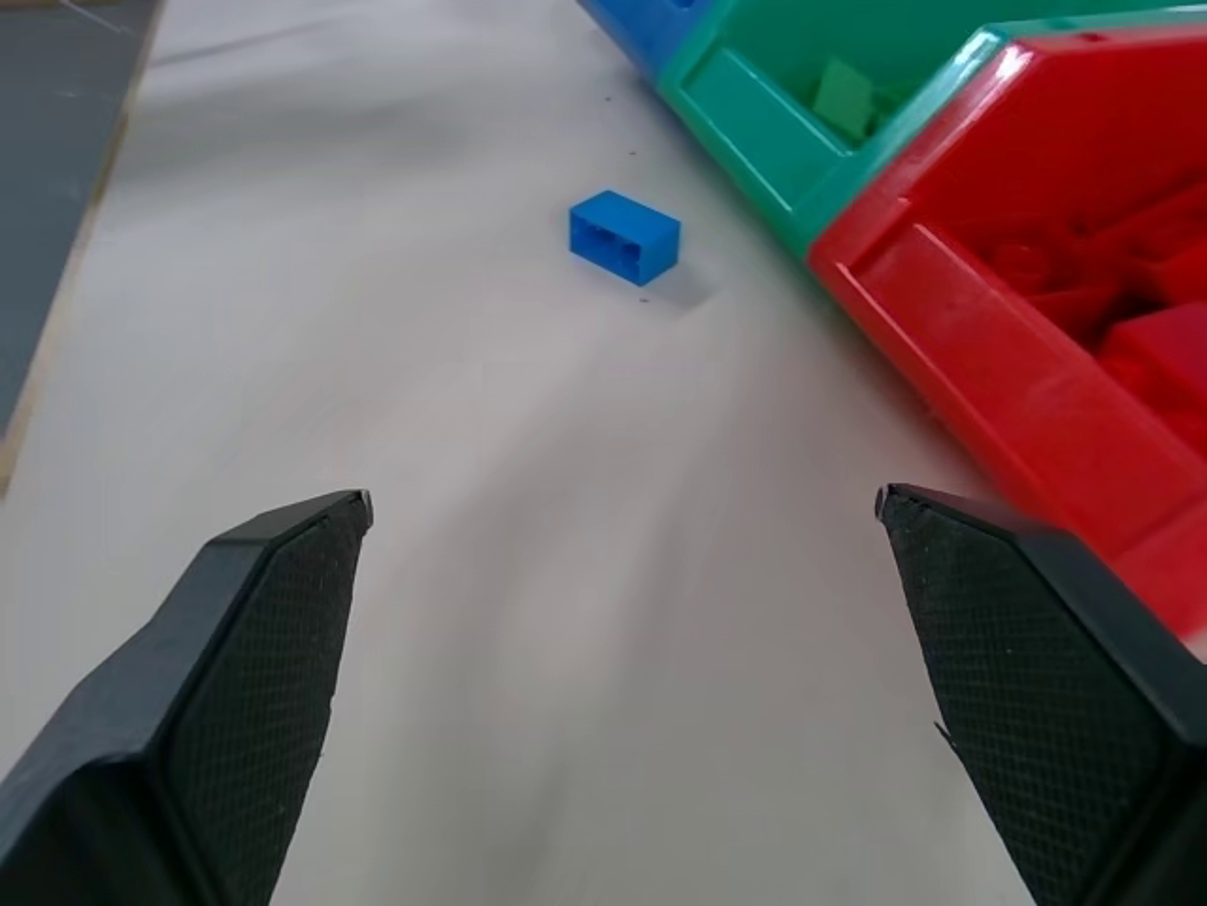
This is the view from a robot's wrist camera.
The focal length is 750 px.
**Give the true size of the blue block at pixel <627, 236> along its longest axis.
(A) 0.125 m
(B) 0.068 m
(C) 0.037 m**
C

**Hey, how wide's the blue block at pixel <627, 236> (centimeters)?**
2.3 cm

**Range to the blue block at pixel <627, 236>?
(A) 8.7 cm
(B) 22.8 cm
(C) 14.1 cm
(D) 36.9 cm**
B

